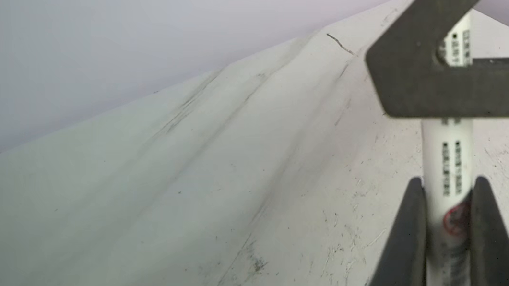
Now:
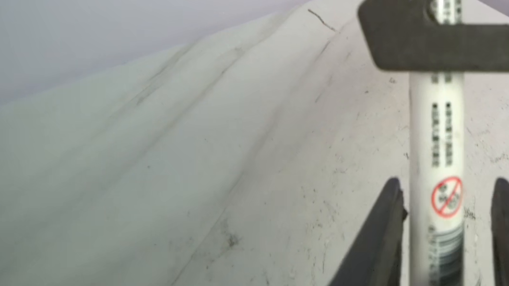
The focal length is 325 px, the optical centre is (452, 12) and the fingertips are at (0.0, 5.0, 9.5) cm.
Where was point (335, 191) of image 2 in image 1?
[355, 214]
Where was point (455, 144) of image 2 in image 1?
[464, 176]
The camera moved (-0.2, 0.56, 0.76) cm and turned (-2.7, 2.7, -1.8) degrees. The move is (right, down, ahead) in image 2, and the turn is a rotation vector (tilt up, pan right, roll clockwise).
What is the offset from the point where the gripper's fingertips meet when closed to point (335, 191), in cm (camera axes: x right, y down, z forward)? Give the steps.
Same point in image 1: (355, 214)
Lens distortion: small
Corrected for the turn = (355, 214) rotated by (2.7, -2.7, 1.8) degrees = (335, 193)
Shift in y = 193 - 191 = 2 px, too small to triangulate
Estimated depth ≈ 29.8 cm
Right of the camera ≈ -10.7 cm
Down from the camera ≈ 15.3 cm
Offset = (right, down, depth) - fingertips = (-10.7, 15.3, 29.8) - (0.0, 5.0, 9.5) = (-10.7, 10.3, 20.3) cm
Is that point where the fingertips would close? no
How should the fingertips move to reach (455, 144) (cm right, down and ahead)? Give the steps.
Same point in image 1: (464, 176)
Lens distortion: small, but non-square pixels can throw off triangulation
Estimated depth ≈ 7.8 cm
Right of the camera ≈ 0.1 cm
Down from the camera ≈ 3.0 cm
Offset = (right, down, depth) - fingertips = (0.1, 3.0, 7.8) - (0.0, 5.0, 9.5) = (0.1, -2.0, -1.7) cm
Is that point where the fingertips would close? no
